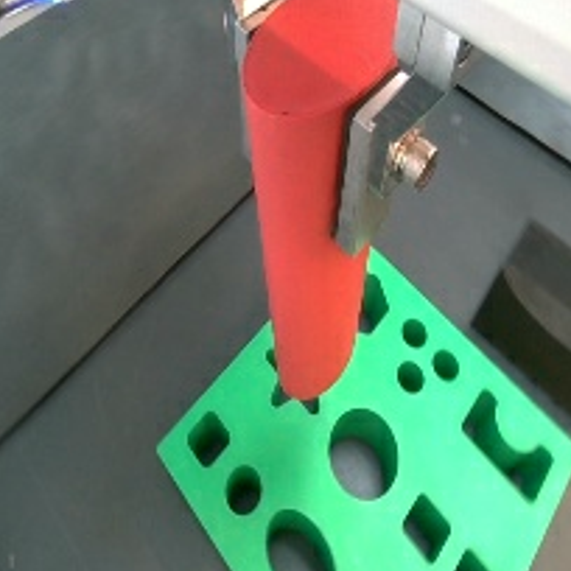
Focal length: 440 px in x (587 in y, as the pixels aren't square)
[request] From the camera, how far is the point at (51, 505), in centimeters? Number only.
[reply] 35.7
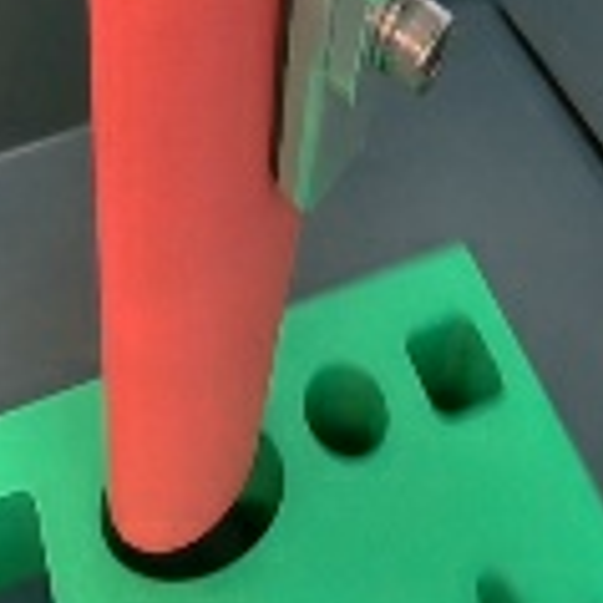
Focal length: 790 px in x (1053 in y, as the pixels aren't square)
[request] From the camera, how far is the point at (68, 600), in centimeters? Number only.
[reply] 21.4
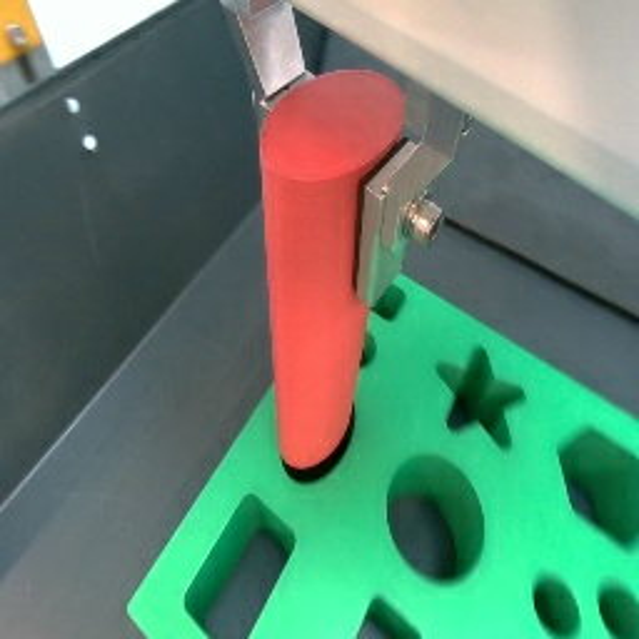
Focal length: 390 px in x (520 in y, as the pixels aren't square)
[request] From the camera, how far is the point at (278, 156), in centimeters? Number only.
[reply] 10.3
